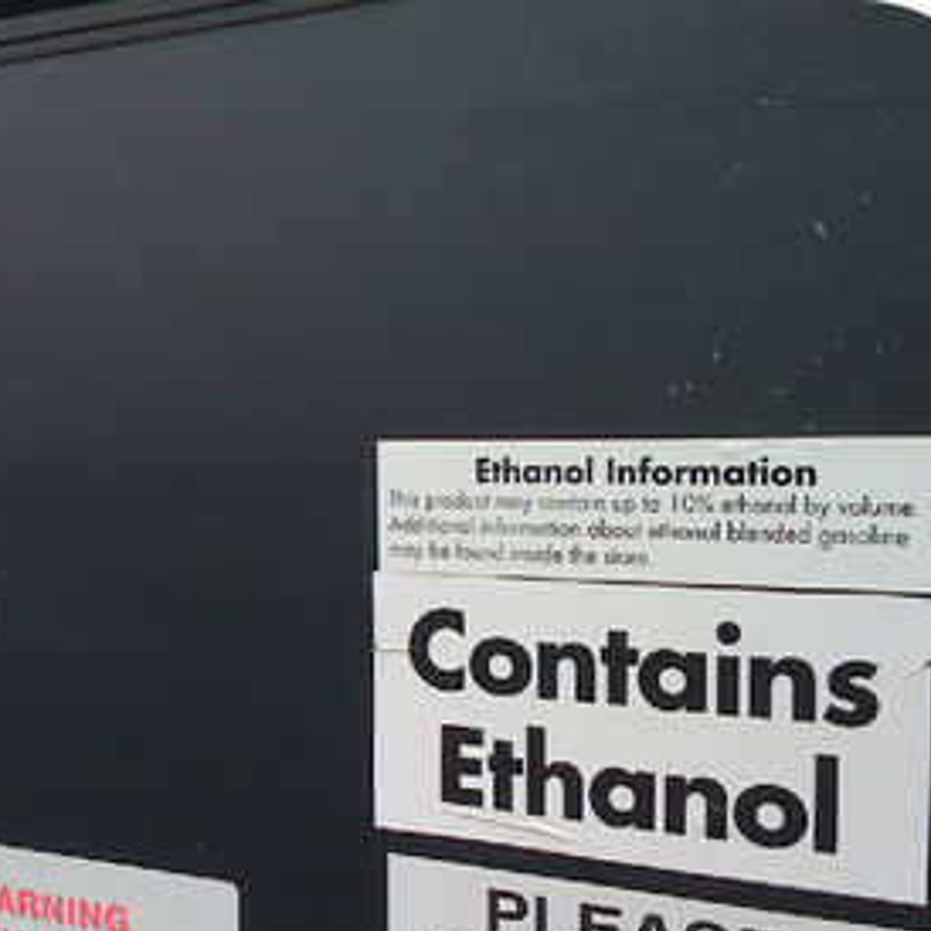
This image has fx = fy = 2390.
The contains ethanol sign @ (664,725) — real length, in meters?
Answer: 0.13 m
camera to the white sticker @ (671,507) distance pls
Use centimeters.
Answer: 57 cm
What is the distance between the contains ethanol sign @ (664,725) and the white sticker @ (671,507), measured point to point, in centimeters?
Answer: 5 cm
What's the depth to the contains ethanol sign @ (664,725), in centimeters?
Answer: 58 cm
